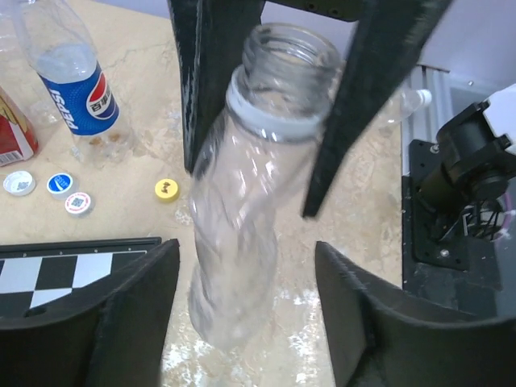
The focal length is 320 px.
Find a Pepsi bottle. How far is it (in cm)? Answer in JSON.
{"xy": [54, 38], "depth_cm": 26.9}
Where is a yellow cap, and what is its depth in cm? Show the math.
Pixel: (167, 189)
Endpoints: (155, 190), (178, 190)
Apparent size = 178 - 155 = 23 px
Actual size ~ 2.9 cm
Distance = focal length * actual size / apparent size = 320 * 2.9 / 23 = 40.3 cm
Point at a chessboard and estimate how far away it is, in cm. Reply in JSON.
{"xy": [40, 273], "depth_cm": 32.2}
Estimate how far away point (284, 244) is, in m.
0.390
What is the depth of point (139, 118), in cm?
46.0
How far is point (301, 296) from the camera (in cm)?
36.2
